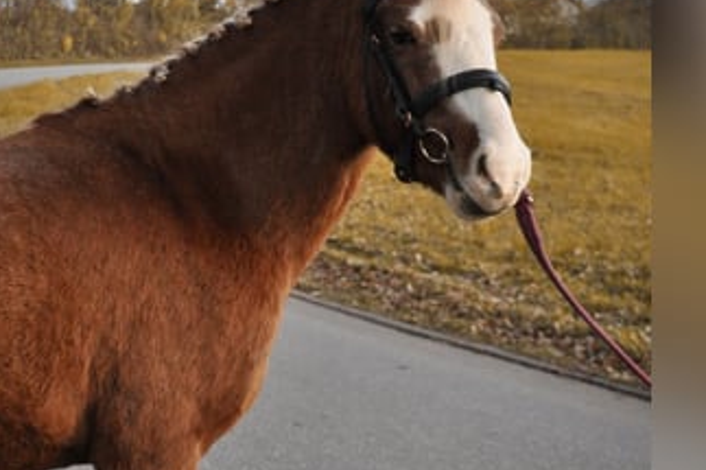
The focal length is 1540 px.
<question>The lead rope — depth?
A) 181cm B) 277cm C) 424cm</question>
<answer>B) 277cm</answer>
